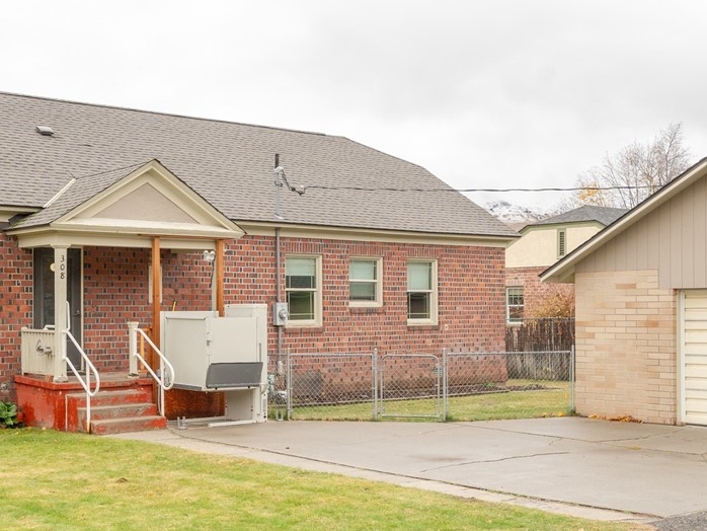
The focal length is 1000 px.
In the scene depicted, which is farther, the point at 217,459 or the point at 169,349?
the point at 169,349

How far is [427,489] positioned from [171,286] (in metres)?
10.8

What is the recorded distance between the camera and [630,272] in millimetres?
18477

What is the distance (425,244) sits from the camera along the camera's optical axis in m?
25.4

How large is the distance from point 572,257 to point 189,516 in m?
11.4

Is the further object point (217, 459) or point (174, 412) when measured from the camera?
point (174, 412)

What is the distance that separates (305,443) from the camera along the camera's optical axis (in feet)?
51.1

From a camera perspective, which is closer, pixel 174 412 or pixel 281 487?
pixel 281 487

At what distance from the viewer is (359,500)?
1052 cm

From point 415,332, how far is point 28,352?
10.1 m

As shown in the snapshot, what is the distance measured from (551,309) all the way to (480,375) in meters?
9.21

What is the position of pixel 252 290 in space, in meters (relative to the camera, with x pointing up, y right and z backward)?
(-0.57, -2.24, -22.26)

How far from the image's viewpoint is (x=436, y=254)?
83.9 ft

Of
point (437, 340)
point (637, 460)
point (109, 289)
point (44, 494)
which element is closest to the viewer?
point (44, 494)

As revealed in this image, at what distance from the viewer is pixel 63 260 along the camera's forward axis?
17.8m

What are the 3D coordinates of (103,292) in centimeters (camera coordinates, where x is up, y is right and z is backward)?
(-54, -490, -1961)

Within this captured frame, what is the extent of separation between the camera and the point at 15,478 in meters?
12.2

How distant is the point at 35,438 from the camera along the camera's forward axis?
16132mm

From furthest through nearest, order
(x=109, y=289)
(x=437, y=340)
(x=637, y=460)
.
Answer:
(x=437, y=340), (x=109, y=289), (x=637, y=460)

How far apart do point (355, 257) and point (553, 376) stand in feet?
31.7

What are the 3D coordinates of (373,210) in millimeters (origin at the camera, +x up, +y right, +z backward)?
(1362, 491, -25177)

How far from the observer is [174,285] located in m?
20.7

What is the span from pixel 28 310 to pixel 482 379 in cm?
1229
